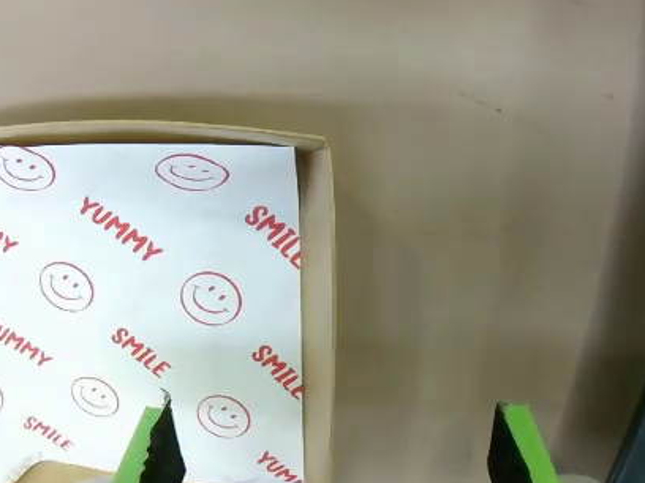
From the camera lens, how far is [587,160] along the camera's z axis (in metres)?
0.135

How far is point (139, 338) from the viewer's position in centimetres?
16.3

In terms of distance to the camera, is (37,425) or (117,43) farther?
(37,425)

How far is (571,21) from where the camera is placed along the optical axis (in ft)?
0.400

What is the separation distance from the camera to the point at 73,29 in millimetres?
134

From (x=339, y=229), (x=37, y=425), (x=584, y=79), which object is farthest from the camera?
(x=37, y=425)

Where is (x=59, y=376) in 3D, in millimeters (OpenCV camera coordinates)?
(-87, 44, 172)

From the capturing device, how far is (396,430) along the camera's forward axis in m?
0.172

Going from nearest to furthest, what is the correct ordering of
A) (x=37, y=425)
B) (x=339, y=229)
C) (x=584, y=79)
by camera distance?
(x=584, y=79) → (x=339, y=229) → (x=37, y=425)

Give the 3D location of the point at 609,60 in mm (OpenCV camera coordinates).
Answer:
(70, -45, 124)

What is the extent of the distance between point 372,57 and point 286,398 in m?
0.099

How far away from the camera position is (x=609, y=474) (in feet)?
0.549

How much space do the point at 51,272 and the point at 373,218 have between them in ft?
0.304

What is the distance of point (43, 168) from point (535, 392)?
0.152 metres

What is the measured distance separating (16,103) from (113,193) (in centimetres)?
4.3

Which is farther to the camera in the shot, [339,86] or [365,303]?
[365,303]

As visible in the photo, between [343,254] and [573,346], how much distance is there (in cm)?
7.3

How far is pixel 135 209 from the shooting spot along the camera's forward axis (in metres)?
0.142

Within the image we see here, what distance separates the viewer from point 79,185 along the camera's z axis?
0.136 m

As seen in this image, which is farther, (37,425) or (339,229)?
(37,425)

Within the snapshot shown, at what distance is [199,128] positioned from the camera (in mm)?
132

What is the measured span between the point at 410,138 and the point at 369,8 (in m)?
0.033

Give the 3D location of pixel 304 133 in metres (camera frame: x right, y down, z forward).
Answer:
(-0.005, -0.027, 0.141)
